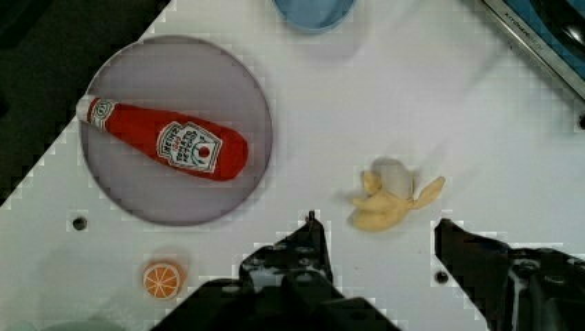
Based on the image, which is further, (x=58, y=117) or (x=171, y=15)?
(x=58, y=117)

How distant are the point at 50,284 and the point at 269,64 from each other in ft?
1.384

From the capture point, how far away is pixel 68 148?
1.903 feet

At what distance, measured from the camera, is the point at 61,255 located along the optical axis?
577 mm

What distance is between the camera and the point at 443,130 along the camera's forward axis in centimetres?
58.4

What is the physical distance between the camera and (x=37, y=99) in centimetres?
124.4

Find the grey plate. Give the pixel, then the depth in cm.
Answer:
[112,195], 56.7 cm

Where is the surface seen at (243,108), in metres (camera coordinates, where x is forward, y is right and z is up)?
(0.581, -0.076, 0.073)

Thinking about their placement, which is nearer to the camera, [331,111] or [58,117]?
[331,111]

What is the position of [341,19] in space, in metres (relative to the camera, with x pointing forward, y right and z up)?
(0.573, 0.057, 0.190)

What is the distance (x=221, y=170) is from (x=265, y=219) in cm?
10.5

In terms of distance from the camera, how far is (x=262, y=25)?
0.589 m

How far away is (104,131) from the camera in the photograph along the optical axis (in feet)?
1.869

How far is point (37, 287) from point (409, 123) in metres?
0.550

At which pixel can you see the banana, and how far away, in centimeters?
(392, 200), 57.7 centimeters

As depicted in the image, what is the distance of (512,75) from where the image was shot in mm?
587

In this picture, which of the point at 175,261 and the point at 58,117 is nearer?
the point at 175,261

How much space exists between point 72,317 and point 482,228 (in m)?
0.566

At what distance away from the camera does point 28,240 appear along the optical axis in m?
0.578

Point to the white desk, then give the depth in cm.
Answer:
(427, 104), 58.5 cm
